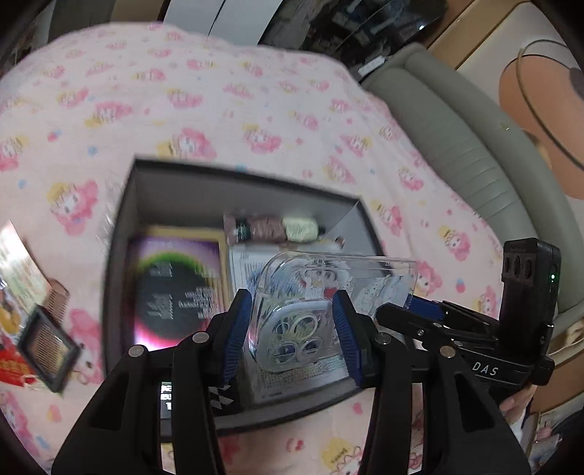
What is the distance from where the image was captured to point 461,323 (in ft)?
0.51

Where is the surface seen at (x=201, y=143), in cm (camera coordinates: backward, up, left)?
(-34.2, 16.4, 15.5)

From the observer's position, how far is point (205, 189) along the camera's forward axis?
0.753 feet

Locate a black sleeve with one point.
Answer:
[49, 344]

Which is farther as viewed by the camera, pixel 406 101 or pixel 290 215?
pixel 406 101

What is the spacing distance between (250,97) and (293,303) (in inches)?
22.04

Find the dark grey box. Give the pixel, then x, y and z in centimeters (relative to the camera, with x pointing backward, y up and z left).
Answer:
(120, 234), at (-15.0, 0.4, 14.3)

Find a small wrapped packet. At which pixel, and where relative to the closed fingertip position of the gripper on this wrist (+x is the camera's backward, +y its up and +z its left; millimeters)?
(277, 228), offset (-161, 47, 16)

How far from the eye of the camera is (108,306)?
0.11 meters

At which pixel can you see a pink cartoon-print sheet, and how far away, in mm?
(256, 91), 528 mm

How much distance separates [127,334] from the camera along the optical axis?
14.9 centimetres

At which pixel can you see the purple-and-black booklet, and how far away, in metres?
(175, 289), 0.194 metres

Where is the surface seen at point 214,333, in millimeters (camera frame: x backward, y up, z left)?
(-80, -38, 30)

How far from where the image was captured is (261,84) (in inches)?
22.39

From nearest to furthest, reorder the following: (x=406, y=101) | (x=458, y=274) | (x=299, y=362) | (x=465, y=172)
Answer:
(x=299, y=362) → (x=458, y=274) → (x=465, y=172) → (x=406, y=101)

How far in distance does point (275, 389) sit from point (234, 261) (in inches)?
5.75

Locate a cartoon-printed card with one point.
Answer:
(252, 270)

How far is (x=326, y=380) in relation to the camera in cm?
21.0

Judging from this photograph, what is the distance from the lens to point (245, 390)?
0.18 metres

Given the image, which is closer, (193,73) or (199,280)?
(199,280)

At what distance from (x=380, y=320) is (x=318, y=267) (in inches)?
2.75

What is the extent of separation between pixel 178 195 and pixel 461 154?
962 mm

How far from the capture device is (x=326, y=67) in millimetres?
773
